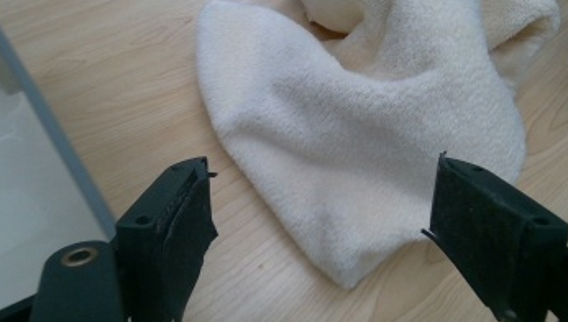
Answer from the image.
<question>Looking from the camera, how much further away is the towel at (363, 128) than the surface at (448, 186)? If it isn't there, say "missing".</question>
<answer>9.1cm.</answer>
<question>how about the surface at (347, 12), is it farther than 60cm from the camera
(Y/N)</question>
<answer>N.</answer>
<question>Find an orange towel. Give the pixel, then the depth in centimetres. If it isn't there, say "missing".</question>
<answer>missing</answer>
